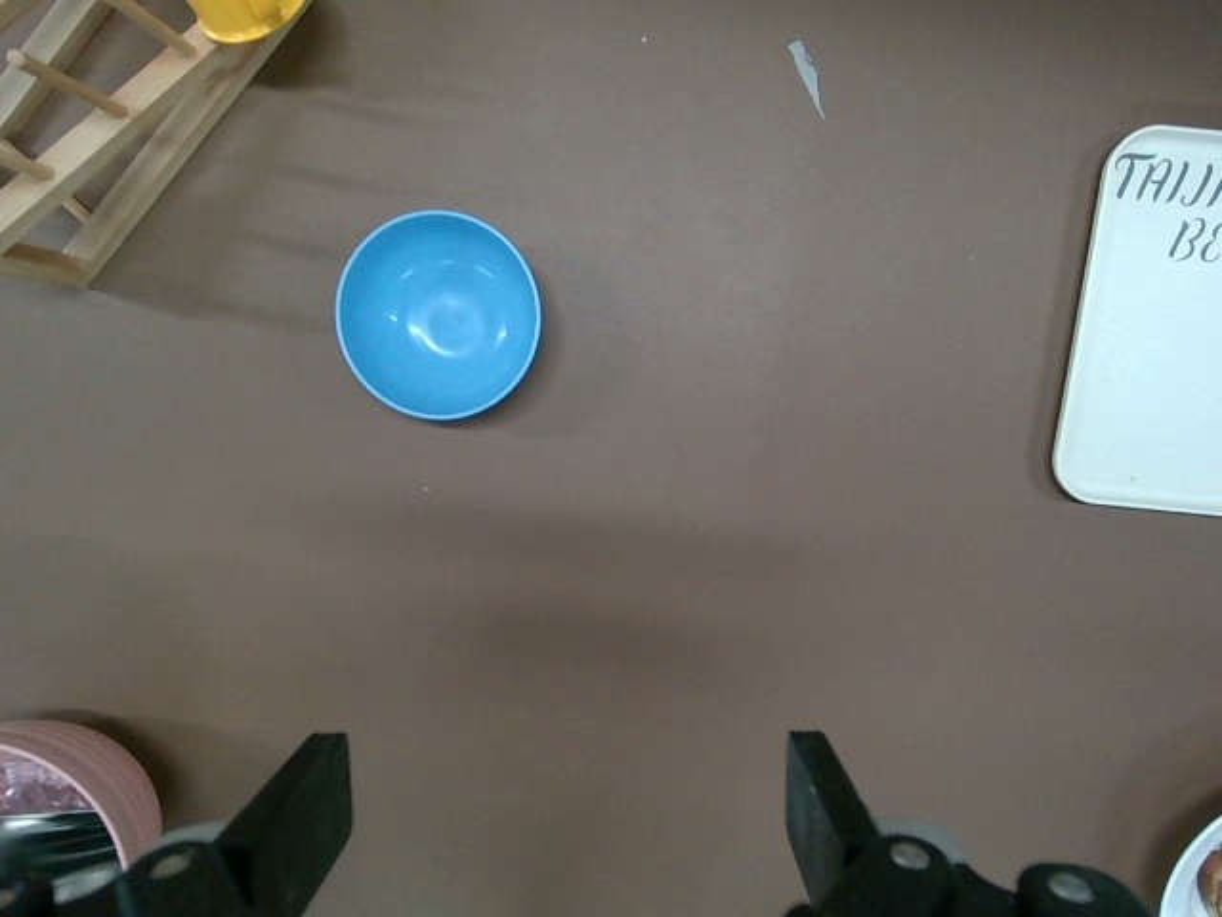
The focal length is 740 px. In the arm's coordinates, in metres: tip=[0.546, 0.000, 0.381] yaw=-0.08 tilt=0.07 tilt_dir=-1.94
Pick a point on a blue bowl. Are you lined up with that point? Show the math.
Blue bowl: at (440, 319)
Where the gripper would land: (614, 468)
Gap right in the image ~ -0.120 m
Gap up in the image ~ 0.110 m
Image right, in the arm's axes = (cos(yaw), sin(yaw)) = (cos(-0.08), sin(-0.08)) = (0.997, -0.080)
Image up, in the arm's axes = (-sin(yaw), cos(yaw)) = (0.080, 0.997)
Move = gap right * image right + gap up * image up = -0.120 * (0.997, -0.080) + 0.110 * (0.080, 0.997) = (-0.111, 0.119) m
Target = tip + move = (0.546, 0.000) + (-0.111, 0.119) = (0.435, 0.119) m
Length of the move = sqrt((-0.111)**2 + 0.119**2) = 0.163 m
Lined up (within 0.02 m)? 0.163 >= 0.02, so no
